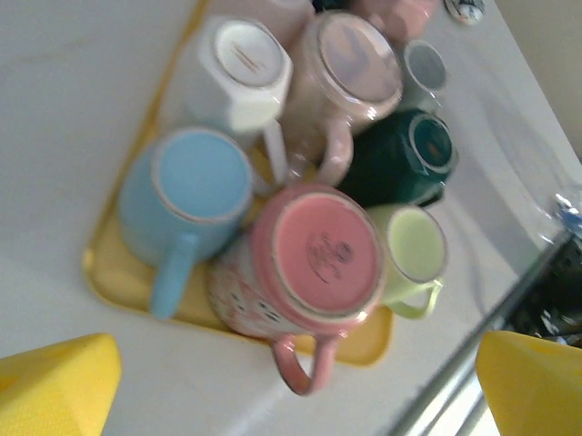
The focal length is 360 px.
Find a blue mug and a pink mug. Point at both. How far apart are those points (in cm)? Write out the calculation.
Blue mug: pixel (186, 191), depth: about 18.9 cm
Pink mug: pixel (304, 272), depth: about 19.3 cm
Difference in the image plane: about 7.6 cm
Depth difference = 19.3 - 18.9 = 0.4 cm
Distance = sqrt(difference in the image plane^2 + depth difference^2) = sqrt(7.6^2 + 0.4^2) = 7.6 cm
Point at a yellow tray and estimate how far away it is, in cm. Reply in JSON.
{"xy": [115, 276], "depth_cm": 25.6}
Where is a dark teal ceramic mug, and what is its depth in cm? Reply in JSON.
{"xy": [405, 156], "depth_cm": 26.3}
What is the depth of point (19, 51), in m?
0.26
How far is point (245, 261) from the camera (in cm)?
20.0
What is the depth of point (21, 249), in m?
0.24
